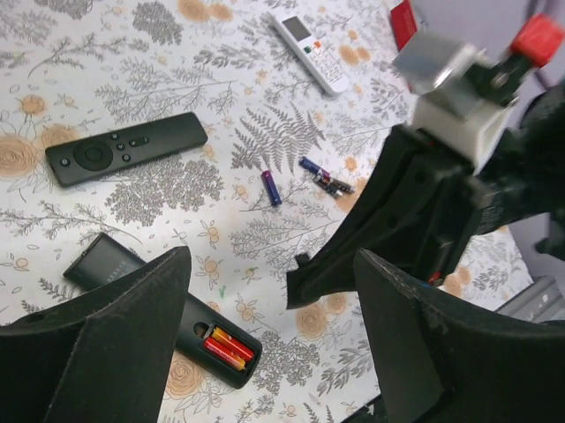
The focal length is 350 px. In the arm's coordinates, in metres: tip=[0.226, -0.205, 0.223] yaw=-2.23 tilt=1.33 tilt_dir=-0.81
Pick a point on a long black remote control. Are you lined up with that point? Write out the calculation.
Long black remote control: pixel (86, 159)
Spot straight below the gripper: (160, 312)
Gap right in the picture ≈ -0.087 m
Gap up in the picture ≈ 0.125 m
Picture right, in the arm's axes = (cos(yaw), sin(yaw)) = (cos(-2.23), sin(-2.23)) = (-0.612, -0.790)
Picture up, in the arm's axes = (-sin(yaw), cos(yaw)) = (0.790, -0.612)
Move = gap right × picture right + gap up × picture up = -0.087 × (-0.612, -0.790) + 0.125 × (0.790, -0.612) = (0.152, -0.008) m
New position = tip + move = (0.226, -0.205) + (0.152, -0.008) = (0.378, -0.213) m
Length of the move = √(0.152² + (-0.008)²) = 0.152 m
Lined up (within 0.02 m)? 0.152 ≥ 0.02, so no
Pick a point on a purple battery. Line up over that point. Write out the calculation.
Purple battery: pixel (267, 176)
Spot straight below the gripper: (160, 312)
Gap right in the picture ≈ 0.097 m
Gap up in the picture ≈ 0.159 m
Picture right, in the arm's axes = (cos(yaw), sin(yaw)) = (cos(-2.23), sin(-2.23)) = (-0.612, -0.790)
Picture up, in the arm's axes = (-sin(yaw), cos(yaw)) = (0.790, -0.612)
Move = gap right × picture right + gap up × picture up = 0.097 × (-0.612, -0.790) + 0.159 × (0.790, -0.612) = (0.066, -0.174) m
New position = tip + move = (0.226, -0.205) + (0.066, -0.174) = (0.292, -0.379) m
Length of the move = √(0.066² + (-0.174)²) = 0.186 m
Lined up to begin with (within 0.02 m)? 0.186 ≥ 0.02, so no
